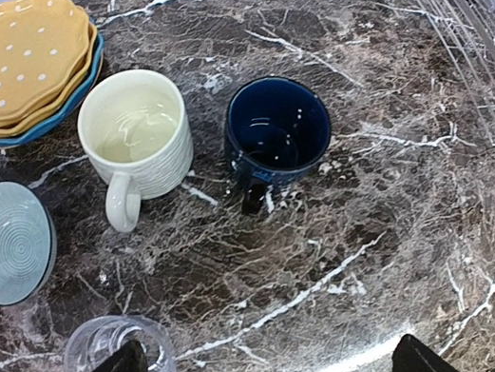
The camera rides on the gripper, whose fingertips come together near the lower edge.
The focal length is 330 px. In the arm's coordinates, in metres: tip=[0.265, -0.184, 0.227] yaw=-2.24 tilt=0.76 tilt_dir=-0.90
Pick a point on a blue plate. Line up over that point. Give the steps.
Blue plate: pixel (45, 127)
Going straight down, the gripper lands at: (223, 312)
Gap right in the image ≈ -0.185 m
Gap up in the image ≈ 0.163 m
Image right, in the arm's axes = (cos(yaw), sin(yaw)) = (cos(-2.24), sin(-2.24)) = (-0.620, -0.784)
Image up, in the arm's axes = (-sin(yaw), cos(yaw)) = (0.784, -0.620)
Move = gap right × image right + gap up × image up = -0.185 × (-0.620, -0.784) + 0.163 × (0.784, -0.620) = (0.242, 0.044) m
Goal = tip + move = (0.265, -0.184) + (0.242, 0.044) = (0.507, -0.140) m
Length of the move = √(0.242² + 0.044²) = 0.246 m
Lined up before the move (within 0.02 m)? 0.246 ≥ 0.02, so no
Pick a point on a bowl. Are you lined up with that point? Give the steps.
Bowl: pixel (10, 226)
Going straight down, the gripper lands at: (223, 312)
Gap right in the image ≈ -0.215 m
Gap up in the image ≈ 0.066 m
Image right, in the arm's axes = (cos(yaw), sin(yaw)) = (cos(-2.24), sin(-2.24)) = (-0.620, -0.784)
Image up, in the arm's axes = (-sin(yaw), cos(yaw)) = (0.784, -0.620)
Move = gap right × image right + gap up × image up = -0.215 × (-0.620, -0.784) + 0.066 × (0.784, -0.620) = (0.185, 0.128) m
Goal = tip + move = (0.265, -0.184) + (0.185, 0.128) = (0.450, -0.056) m
Length of the move = √(0.185² + 0.128²) = 0.225 m
Lined up (within 0.02 m)? 0.225 ≥ 0.02, so no
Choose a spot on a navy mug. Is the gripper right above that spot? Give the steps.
Navy mug: pixel (276, 123)
Going straight down, the gripper lands at: (223, 312)
Gap right in the image ≈ 0.049 m
Gap up in the image ≈ 0.184 m
Image right, in the arm's axes = (cos(yaw), sin(yaw)) = (cos(-2.24), sin(-2.24)) = (-0.620, -0.784)
Image up, in the arm's axes = (-sin(yaw), cos(yaw)) = (0.784, -0.620)
Move = gap right × image right + gap up × image up = 0.049 × (-0.620, -0.784) + 0.184 × (0.784, -0.620) = (0.114, -0.152) m
Goal = tip + move = (0.265, -0.184) + (0.114, -0.152) = (0.379, -0.336) m
Length of the move = √(0.114² + (-0.152)²) = 0.190 m
Lined up (within 0.02 m)? 0.190 ≥ 0.02, so no
